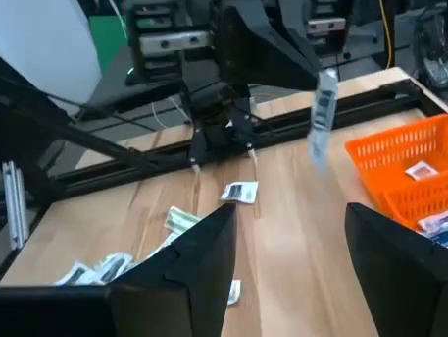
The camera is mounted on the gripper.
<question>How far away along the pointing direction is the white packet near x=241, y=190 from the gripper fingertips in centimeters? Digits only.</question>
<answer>36.3</answer>
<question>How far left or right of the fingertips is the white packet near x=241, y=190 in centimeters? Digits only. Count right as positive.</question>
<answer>-4.8</answer>
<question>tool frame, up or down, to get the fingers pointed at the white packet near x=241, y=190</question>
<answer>down</answer>
